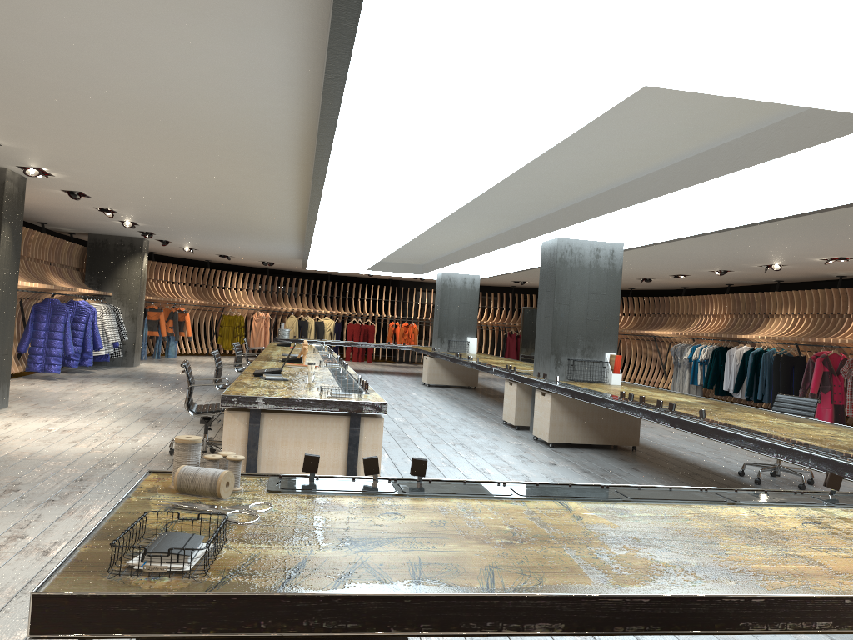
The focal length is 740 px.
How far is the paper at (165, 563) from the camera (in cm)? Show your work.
Edges: (126, 563), (197, 562)
Actual span ~ 16.5 cm
Span in pixels = sqrt((197 - 126)**2 + (563 - 562)**2) = 71 px
Depth = focal length * actual span / span in pixels = 740 * 16.5 / 71 = 172.0 cm
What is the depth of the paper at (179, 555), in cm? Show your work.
Edges: (144, 553), (206, 553)
Actual span ~ 14.4 cm
Span in pixels = 206 - 144 = 62 px
Depth = focal length * actual span / span in pixels = 740 * 14.4 / 62 = 171.9 cm
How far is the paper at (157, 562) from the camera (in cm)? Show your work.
Edges: (126, 564), (197, 562)
Actual span ~ 16.3 cm
Span in pixels = sqrt((197 - 126)**2 + (564 - 562)**2) = 71 px
Depth = focal length * actual span / span in pixels = 740 * 16.3 / 71 = 169.9 cm
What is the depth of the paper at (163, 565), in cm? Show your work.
Edges: (138, 564), (195, 564)
Actual span ~ 13.3 cm
Span in pixels = 195 - 138 = 57 px
Depth = focal length * actual span / span in pixels = 740 * 13.3 / 57 = 172.7 cm
